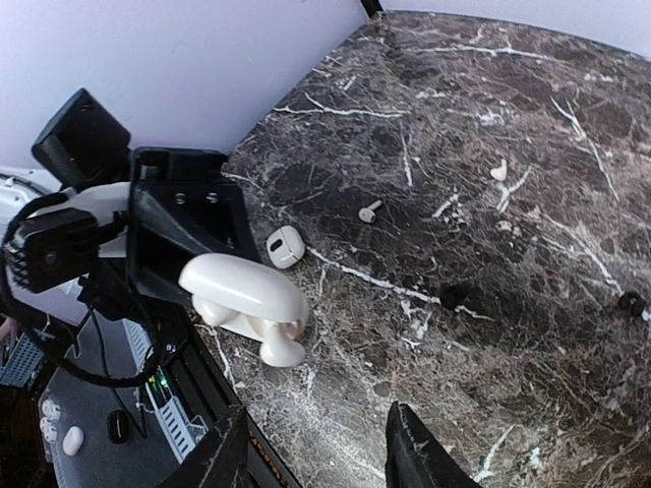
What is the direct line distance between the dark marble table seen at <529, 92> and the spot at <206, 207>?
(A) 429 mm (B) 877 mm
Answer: (A) 429 mm
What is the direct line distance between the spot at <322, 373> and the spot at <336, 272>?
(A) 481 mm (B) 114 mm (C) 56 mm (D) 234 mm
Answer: (B) 114 mm
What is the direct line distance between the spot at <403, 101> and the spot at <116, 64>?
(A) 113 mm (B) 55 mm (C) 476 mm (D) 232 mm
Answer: (C) 476 mm
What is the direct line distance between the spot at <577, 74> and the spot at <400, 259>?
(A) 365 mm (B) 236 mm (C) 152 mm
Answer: (A) 365 mm
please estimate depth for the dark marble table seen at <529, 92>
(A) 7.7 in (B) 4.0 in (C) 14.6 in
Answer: (C) 14.6 in
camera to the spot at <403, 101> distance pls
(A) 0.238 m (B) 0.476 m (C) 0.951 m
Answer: (B) 0.476 m
